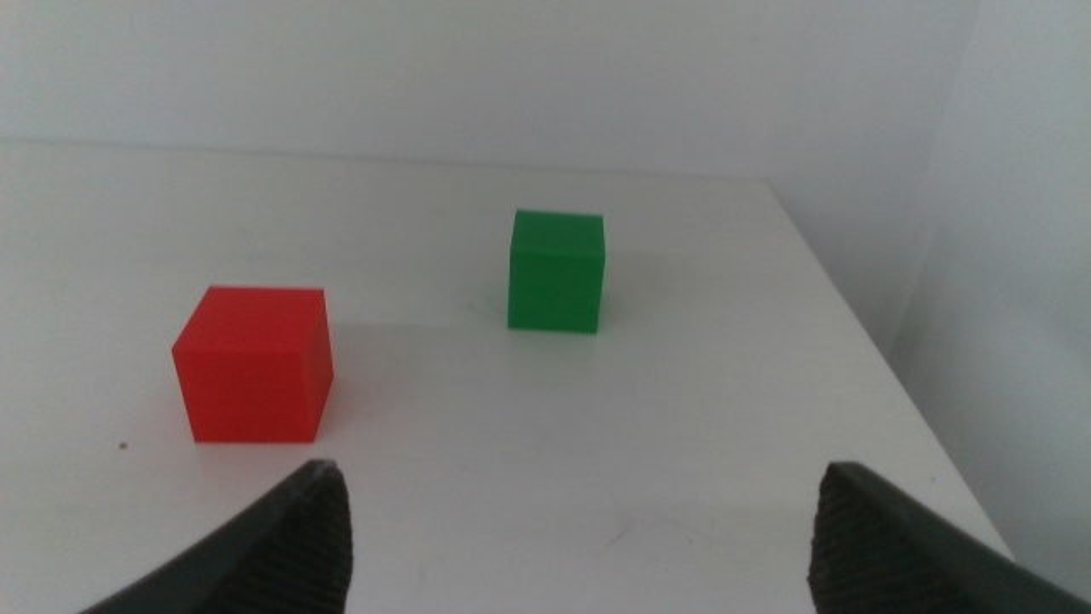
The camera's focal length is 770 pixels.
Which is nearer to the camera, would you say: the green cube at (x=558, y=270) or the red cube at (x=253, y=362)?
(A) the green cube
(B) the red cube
(B)
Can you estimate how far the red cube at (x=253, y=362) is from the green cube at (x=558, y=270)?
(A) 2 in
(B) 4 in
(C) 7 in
(C)
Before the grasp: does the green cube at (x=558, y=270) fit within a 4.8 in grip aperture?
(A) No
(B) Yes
(B)
